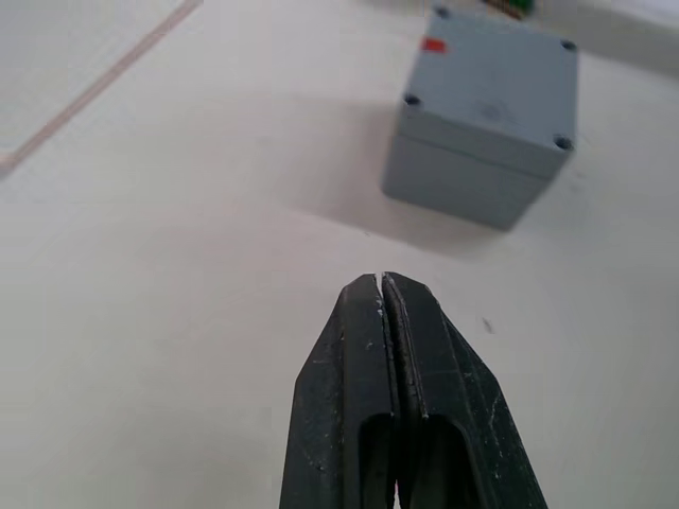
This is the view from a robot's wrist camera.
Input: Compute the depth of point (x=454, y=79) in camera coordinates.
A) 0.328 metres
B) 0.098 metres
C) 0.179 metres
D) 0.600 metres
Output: C
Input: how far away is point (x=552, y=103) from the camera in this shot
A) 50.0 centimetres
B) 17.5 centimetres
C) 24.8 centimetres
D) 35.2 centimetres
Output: B
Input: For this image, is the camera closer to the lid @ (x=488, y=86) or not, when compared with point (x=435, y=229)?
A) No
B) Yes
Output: B
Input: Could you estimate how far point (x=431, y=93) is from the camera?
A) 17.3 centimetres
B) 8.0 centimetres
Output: A
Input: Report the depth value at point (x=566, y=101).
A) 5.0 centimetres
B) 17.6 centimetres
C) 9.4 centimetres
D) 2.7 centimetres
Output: B
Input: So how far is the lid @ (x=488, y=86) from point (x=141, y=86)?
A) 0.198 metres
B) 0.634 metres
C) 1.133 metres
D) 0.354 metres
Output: A
